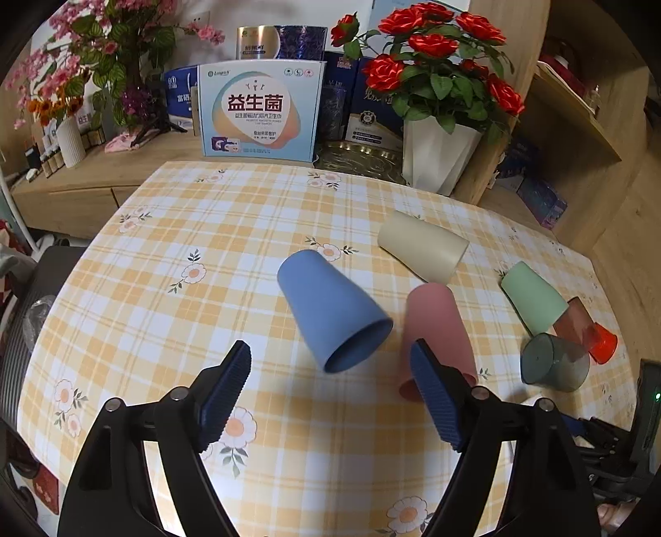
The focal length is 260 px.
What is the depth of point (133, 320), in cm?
21.4
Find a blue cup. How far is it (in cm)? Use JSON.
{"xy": [343, 327], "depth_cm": 17.9}
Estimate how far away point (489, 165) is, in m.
0.40
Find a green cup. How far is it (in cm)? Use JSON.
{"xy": [538, 302], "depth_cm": 25.3}
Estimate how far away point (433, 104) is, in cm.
33.2
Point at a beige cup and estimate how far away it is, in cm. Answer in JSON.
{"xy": [428, 248], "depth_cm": 27.2}
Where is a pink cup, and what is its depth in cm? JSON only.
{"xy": [432, 319], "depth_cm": 20.5}
